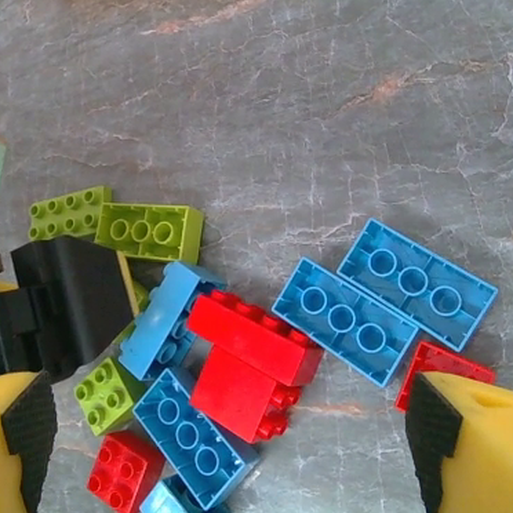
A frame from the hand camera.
Prompt: If the blue brick at <435, 294> and the red lego at <128, 466> were packed in a box in reverse order from how the photo shows them, which side would the blue brick at <435, 294> be on, right or left?
Response: left

Prompt: If the robot shifts sideways to the camera's right, does it go away from or toward the red lego at <128, 466>?
Response: away from

Prompt: If the blue brick at <435, 294> and the studded lime brick at <106, 395> swapped places, which one would move rightward in the picture, the studded lime brick at <106, 395> or the blue brick at <435, 294>?
Response: the studded lime brick

Prompt: With the camera held level facing north, which way from centre lies the studded lime brick at <106, 395>, west or east?
Response: west

